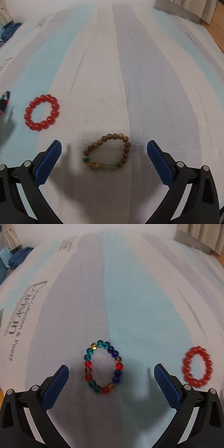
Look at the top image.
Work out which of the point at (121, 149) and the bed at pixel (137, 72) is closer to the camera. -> The point at (121, 149).
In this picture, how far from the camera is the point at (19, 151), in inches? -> 4.9 inches.
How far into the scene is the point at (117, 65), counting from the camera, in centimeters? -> 21.7 centimeters.
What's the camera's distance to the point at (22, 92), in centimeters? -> 18.2 centimeters.
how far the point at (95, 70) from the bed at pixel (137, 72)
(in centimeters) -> 8.7 centimeters.
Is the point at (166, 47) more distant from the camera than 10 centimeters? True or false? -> True.
